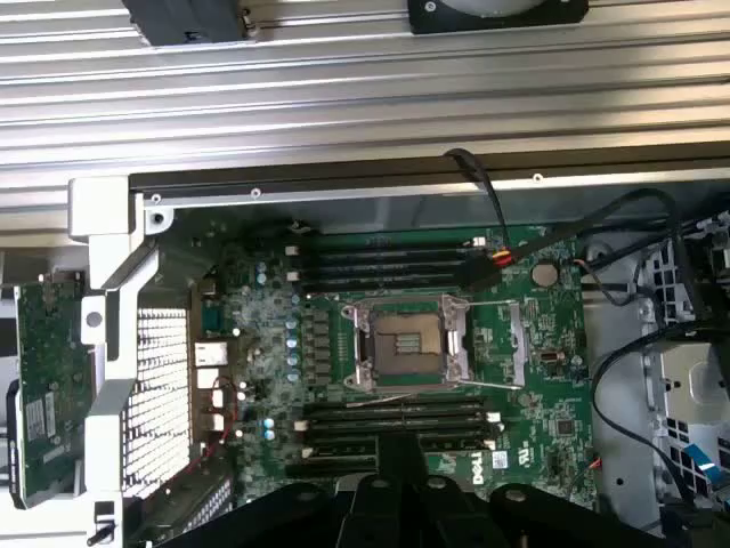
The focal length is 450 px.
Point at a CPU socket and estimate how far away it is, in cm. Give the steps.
Location: (408, 351)
Edge pixels: (354, 345), (461, 342)
Size in the image = √((461 − 354)² + (345 − 342)²) = 107 px
True size ≈ 8.5 cm
Distance from the camera = focal length × true size ÷ size in the image = 450 × 8.5 ÷ 107 = 35.7 cm
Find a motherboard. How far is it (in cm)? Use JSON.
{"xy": [354, 333], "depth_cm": 36.2}
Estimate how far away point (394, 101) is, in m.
0.400
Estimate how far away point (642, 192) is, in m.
0.238
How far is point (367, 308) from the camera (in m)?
0.363
